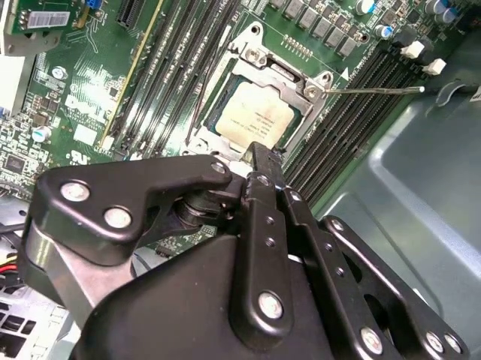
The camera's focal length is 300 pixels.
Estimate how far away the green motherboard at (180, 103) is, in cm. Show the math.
Actual size ≈ 25.9 cm
Edges: (24, 103), (406, 103)
Size in pixels = 406 − 24 = 382 px
Depth = focal length × actual size ÷ size in pixels = 300 × 25.9 ÷ 382 = 20.3 cm
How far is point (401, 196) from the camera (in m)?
0.184
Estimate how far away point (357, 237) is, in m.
0.117
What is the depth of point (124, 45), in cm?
17.9
